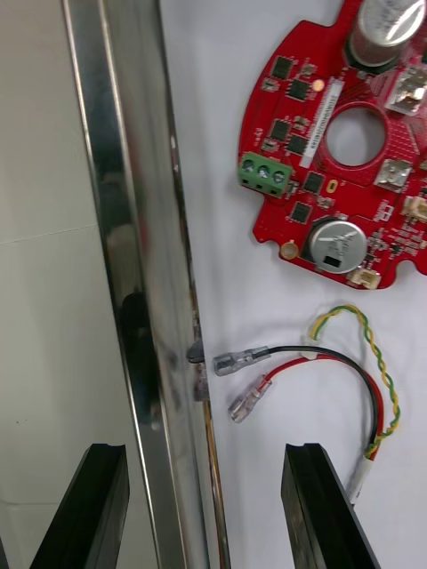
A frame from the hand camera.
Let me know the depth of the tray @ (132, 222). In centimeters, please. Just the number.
10.1
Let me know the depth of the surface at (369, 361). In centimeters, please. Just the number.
13.8
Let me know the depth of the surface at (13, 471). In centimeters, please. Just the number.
16.6
